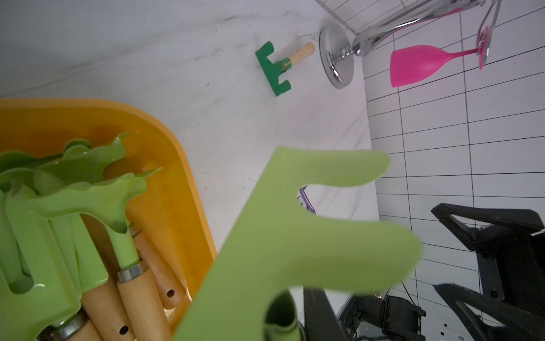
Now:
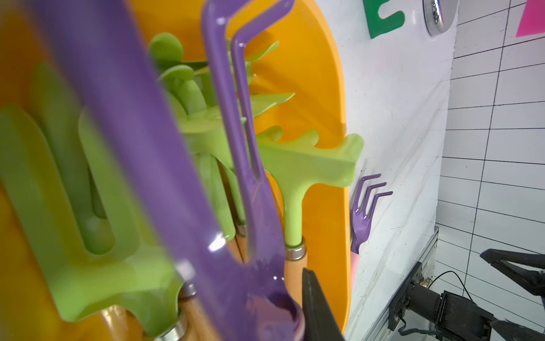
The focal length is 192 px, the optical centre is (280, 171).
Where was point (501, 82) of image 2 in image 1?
[403, 116]
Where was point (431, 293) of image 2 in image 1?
[377, 301]
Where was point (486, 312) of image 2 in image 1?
[417, 307]
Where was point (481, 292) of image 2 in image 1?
[431, 297]
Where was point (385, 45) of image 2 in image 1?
[292, 100]
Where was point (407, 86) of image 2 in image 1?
[320, 125]
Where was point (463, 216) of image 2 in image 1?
[403, 227]
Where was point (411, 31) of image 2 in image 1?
[316, 87]
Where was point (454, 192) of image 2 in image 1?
[392, 207]
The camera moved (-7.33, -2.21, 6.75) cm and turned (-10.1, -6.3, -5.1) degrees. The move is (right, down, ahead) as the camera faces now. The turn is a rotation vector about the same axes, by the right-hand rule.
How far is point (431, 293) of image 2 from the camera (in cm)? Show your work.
In image 1: (377, 301)
Lens distortion: small, but non-square pixels can throw off triangulation
Estimated depth ≈ 46.0 cm
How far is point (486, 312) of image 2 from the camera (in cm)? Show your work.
In image 1: (417, 307)
Lens distortion: small, but non-square pixels can throw off triangulation
Estimated depth ≈ 38.2 cm
